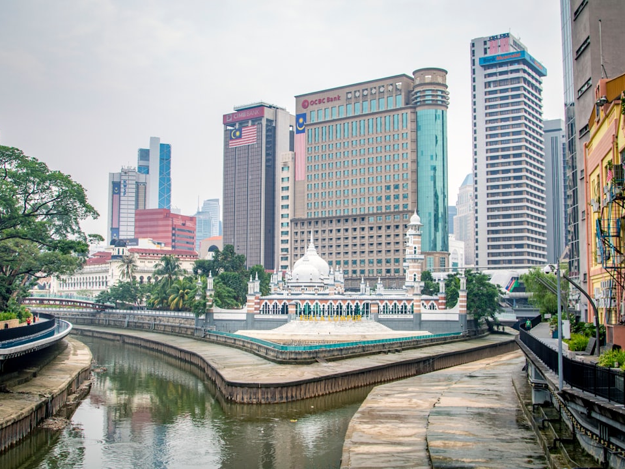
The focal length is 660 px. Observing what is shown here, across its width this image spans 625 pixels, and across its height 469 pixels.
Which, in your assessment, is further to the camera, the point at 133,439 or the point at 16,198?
the point at 16,198

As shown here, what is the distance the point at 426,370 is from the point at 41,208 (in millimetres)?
47022

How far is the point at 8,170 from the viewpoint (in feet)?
220

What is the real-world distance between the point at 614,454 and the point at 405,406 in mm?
25780

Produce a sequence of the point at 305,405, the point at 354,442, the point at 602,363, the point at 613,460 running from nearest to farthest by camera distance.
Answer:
the point at 613,460
the point at 602,363
the point at 354,442
the point at 305,405

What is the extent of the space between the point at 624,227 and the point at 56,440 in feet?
124

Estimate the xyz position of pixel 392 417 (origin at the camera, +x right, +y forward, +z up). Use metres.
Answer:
(5.43, 44.78, -12.33)

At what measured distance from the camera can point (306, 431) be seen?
4563 centimetres

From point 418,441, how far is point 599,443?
13.0 m

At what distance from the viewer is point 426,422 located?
140 ft

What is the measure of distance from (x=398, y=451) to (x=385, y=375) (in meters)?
35.9

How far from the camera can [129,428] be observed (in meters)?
47.5

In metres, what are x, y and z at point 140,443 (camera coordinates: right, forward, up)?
(-11.06, 42.86, -13.49)

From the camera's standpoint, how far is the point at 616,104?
42023 mm

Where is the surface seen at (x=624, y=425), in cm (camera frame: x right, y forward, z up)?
(1008, 2135, -617)

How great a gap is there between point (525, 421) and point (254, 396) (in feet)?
72.8

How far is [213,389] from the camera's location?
64.5m

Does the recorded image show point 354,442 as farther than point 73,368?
No

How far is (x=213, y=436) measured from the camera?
145 feet

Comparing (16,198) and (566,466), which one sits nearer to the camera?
(566,466)

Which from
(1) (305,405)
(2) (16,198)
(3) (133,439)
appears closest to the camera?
(3) (133,439)

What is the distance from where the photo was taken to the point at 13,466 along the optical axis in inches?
1469

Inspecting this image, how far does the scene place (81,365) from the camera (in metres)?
73.5
